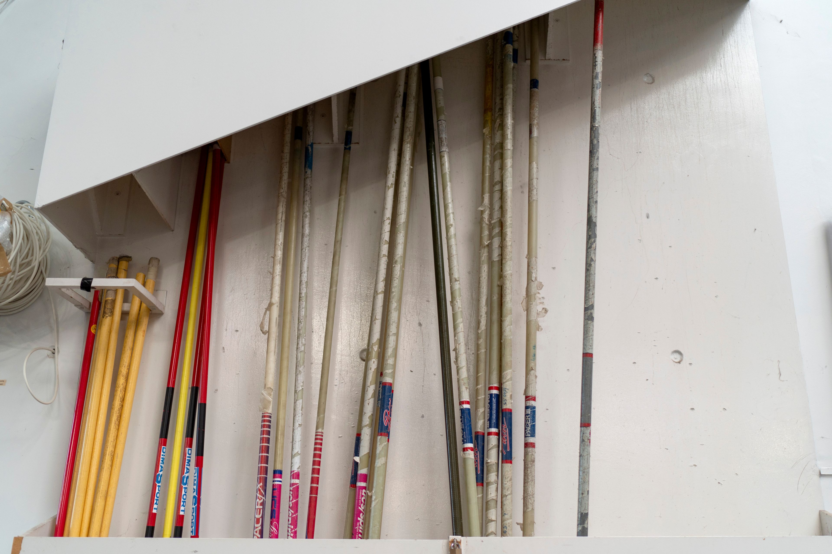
Prompt: Does the pole vault pole at pixel (531, 293) measure less than 0.053 meters from side to side? Write 1 for yes and 0 for no.
Response: 1

Prompt: Guess how far the red pole at pixel (207, 340) is from the lens. No need to be exact. Reply in plain English.
Response: The depth is 4.0 meters.

